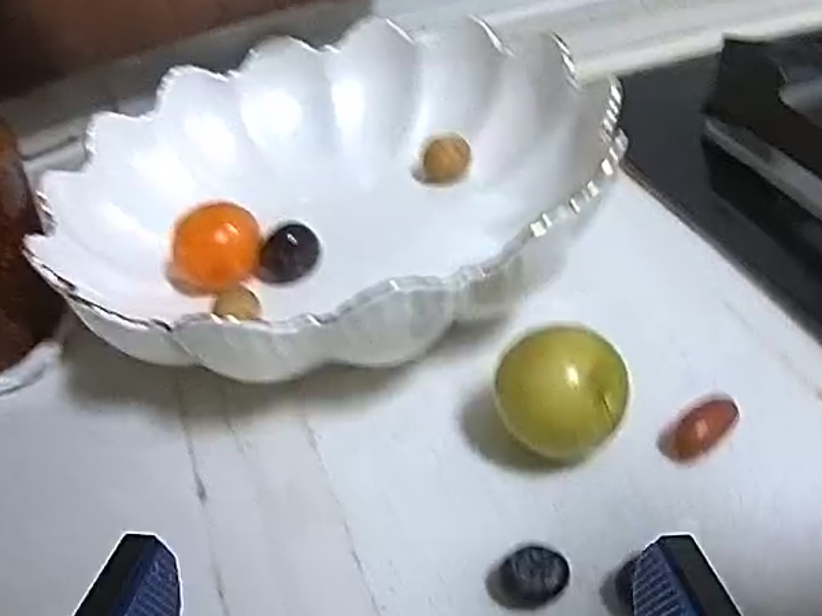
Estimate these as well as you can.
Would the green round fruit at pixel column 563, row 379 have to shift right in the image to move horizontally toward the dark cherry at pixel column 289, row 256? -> No
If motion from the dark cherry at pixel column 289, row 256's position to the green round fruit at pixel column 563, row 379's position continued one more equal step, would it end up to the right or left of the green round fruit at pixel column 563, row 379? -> Right
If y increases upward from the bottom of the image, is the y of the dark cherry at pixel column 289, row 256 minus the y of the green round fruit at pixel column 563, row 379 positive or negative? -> Positive
